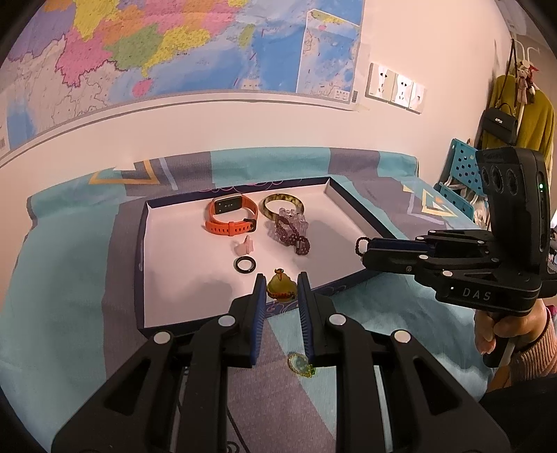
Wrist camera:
Taking depth into account, what's the distance between the spot at (111, 215) and the spot at (350, 52)? Answer in centimeters. Round it.

54

Find the distance between the spot at (439, 302) and the camera. Answer in centimeters. Round it.

21

How far is the spot at (374, 254) from me, looking through this camera? Answer in centimeters. Round it.

15

